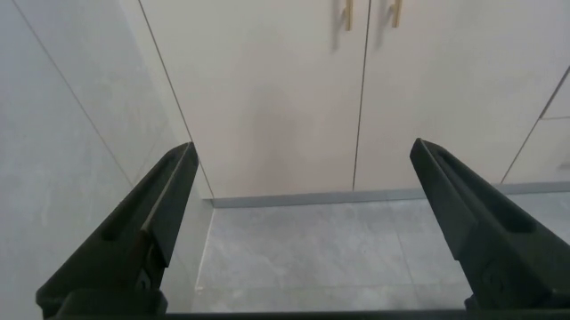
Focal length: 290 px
camera to the point at column 207, row 182 distance pls
I need it in metres. Just the number.
Answer:
0.752
From where this photo was taken, how far away is the point at column 49, row 132? I need it in metres. Just the number.
Answer:
0.332
Find the depth of the point at column 117, row 125. I need it in metres. Just the number.
Answer:
0.450
Need depth of the point at column 340, row 57 from the camera. I need it in metres. Just the number.
Answer:
0.541
